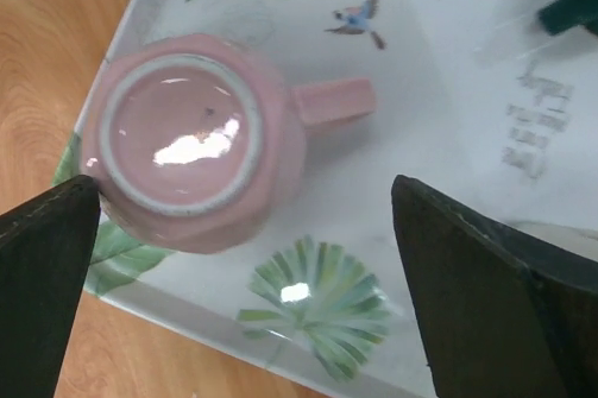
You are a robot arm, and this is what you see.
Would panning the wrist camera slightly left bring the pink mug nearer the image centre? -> Yes
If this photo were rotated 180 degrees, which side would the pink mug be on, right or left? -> Right
